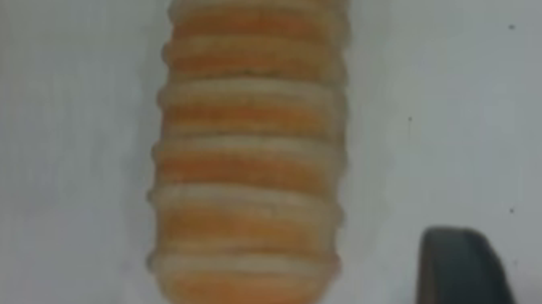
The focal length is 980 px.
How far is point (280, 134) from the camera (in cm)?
30.6
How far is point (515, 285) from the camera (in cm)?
32.7
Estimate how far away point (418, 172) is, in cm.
34.1
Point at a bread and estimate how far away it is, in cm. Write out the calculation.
Location: (251, 115)
Edge pixels: (162, 112), (346, 124)
Apparent size = √((346 - 162)² + (124 - 112)²) = 184 px
Actual size ≈ 6.1 cm
Distance = focal length · actual size / apparent size = 980 · 6.1 / 184 = 32.5 cm
